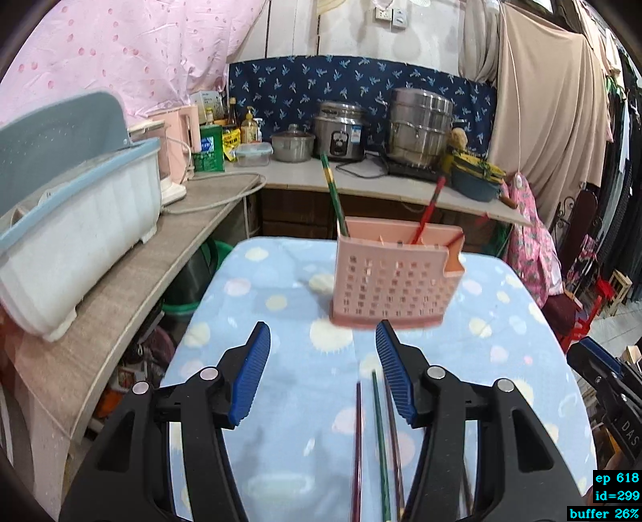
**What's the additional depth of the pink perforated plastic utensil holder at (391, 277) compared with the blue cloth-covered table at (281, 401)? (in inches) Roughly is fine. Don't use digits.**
two inches

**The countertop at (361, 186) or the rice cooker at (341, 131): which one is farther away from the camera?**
the rice cooker

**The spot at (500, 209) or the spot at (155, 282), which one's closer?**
the spot at (155, 282)

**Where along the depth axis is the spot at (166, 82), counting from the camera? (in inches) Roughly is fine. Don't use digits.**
twenty-two inches

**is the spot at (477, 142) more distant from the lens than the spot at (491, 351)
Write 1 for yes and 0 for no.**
1

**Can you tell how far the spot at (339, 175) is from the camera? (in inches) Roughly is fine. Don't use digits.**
thirty-three inches

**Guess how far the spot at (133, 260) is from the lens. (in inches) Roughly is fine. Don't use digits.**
fourteen inches

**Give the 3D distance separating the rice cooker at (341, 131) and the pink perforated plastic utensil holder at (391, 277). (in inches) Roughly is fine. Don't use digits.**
thirty-two inches

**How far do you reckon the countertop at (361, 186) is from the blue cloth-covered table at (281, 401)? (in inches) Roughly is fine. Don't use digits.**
twenty-seven inches

